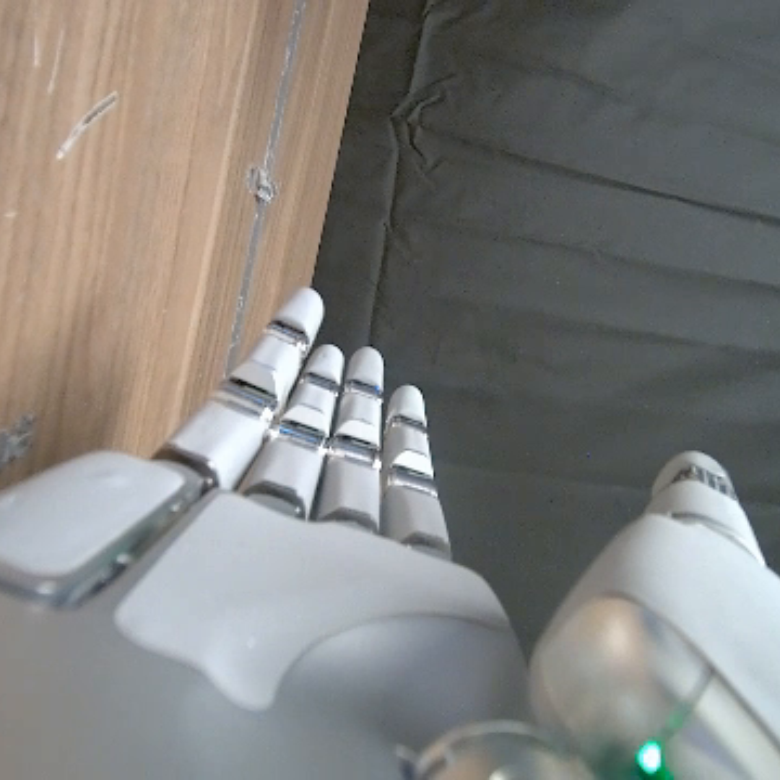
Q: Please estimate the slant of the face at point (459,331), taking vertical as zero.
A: 1 deg
